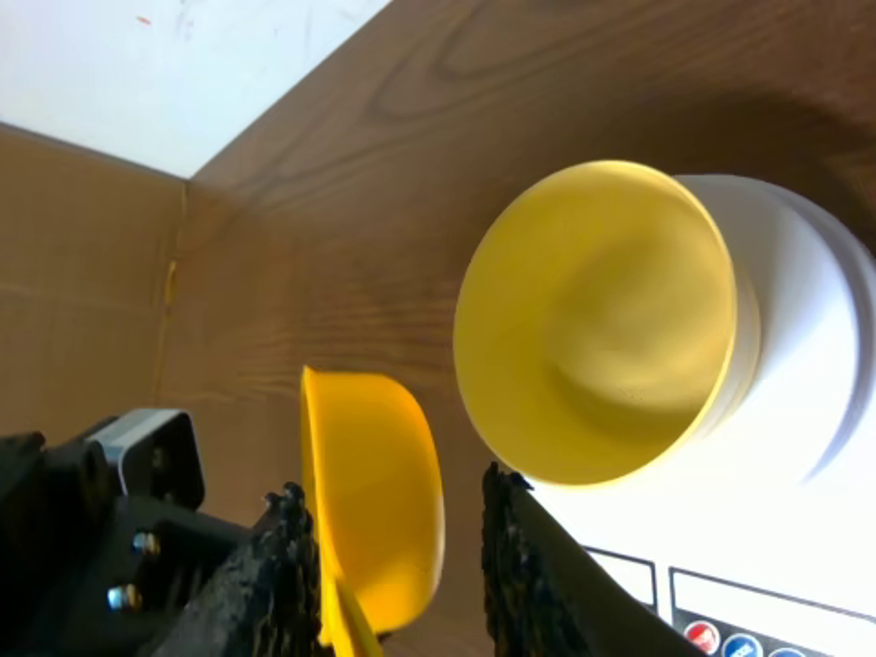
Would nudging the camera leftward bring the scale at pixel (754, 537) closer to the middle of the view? No.
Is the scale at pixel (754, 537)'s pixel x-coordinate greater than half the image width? Yes.
